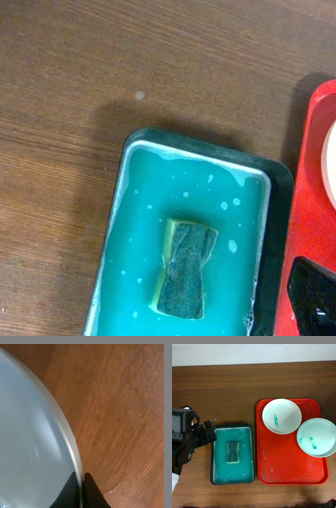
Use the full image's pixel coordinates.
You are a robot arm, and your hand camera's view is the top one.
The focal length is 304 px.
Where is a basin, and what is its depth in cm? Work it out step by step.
Position in the image: (132, 242)
Edge pixels: (107, 229), (281, 267)
Size in pixels = sqrt((281 - 107)**2 + (267 - 229)**2) = 178 px
Physical size ~ 19.2 cm
Depth = focal length * physical size / size in pixels = 304 * 19.2 / 178 = 32.8 cm
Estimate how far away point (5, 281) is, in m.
0.29
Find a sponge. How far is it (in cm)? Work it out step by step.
Position in the image: (186, 267)
Edge pixels: (176, 316), (193, 222)
Size in pixels = sqrt((193 - 176)**2 + (316 - 222)**2) = 96 px
Physical size ~ 9.5 cm
Depth = focal length * physical size / size in pixels = 304 * 9.5 / 96 = 30.1 cm
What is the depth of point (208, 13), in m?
0.38
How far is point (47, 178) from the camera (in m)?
0.32
